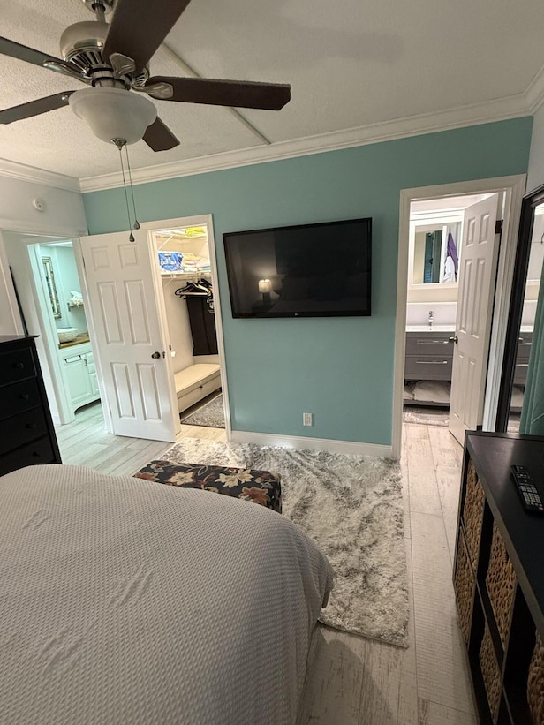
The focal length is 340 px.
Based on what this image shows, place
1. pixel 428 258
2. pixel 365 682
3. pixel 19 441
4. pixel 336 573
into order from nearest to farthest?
pixel 365 682 < pixel 336 573 < pixel 19 441 < pixel 428 258

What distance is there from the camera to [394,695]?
1303 millimetres

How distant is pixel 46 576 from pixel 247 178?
2813 millimetres

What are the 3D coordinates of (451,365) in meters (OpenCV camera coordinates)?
(1.98, 0.03, 3.78)

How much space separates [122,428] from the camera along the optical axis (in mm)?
3688

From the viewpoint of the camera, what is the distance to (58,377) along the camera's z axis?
4.02 metres

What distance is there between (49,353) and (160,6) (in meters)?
3.91

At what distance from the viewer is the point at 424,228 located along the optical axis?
4175 millimetres

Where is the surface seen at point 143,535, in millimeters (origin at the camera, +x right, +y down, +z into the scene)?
(-408, 549, 1072)

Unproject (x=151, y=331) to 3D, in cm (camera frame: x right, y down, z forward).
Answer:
(-116, -30, 327)

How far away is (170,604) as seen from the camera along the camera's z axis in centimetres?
84

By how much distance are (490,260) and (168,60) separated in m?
2.35

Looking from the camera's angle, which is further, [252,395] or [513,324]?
[252,395]

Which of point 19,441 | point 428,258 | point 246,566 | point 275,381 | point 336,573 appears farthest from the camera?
point 428,258

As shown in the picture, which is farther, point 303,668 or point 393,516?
point 393,516

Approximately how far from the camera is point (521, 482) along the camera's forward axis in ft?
3.78

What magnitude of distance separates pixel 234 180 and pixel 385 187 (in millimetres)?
1195

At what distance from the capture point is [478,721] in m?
1.21

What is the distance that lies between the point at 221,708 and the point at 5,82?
2.59 metres

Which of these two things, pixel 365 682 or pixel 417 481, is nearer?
pixel 365 682

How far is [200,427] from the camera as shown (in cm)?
377

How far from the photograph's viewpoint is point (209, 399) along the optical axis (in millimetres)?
4642

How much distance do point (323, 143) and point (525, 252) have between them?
5.16ft
